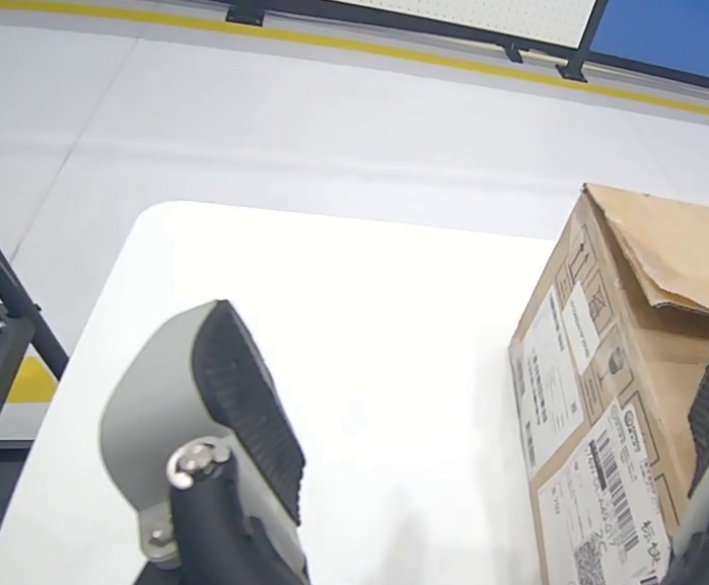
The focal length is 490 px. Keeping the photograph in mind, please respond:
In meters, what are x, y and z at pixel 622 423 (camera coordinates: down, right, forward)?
(0.060, 0.119, 0.197)

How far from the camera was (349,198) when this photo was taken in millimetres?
1463

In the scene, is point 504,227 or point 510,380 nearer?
point 510,380

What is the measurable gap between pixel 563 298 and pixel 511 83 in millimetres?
2082

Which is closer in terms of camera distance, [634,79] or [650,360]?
[650,360]

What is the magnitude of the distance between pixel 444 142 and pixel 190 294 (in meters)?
1.469

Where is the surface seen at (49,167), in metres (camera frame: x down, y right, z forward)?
(-0.314, -0.763, 1.425)

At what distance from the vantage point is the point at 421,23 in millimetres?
2150

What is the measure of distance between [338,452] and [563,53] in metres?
2.452

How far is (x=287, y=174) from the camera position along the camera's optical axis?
1.508 meters

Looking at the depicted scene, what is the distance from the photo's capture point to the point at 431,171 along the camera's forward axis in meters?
1.590

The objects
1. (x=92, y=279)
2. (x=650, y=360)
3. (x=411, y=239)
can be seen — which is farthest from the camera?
(x=92, y=279)

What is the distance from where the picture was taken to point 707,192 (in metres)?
1.688

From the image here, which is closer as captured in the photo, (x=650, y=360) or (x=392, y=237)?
(x=650, y=360)

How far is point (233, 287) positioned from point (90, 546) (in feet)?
0.644

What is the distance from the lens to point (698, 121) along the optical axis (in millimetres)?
2070

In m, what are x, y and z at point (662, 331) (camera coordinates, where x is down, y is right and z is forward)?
(0.018, 0.142, 0.201)

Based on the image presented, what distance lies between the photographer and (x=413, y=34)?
2233 mm

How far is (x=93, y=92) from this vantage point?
1.681m

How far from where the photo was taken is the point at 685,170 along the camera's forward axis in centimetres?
177.1

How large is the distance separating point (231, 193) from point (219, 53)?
79.8 centimetres

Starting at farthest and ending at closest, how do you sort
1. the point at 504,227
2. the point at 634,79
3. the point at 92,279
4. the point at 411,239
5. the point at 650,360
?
1. the point at 634,79
2. the point at 504,227
3. the point at 92,279
4. the point at 411,239
5. the point at 650,360

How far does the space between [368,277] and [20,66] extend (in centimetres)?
179.0
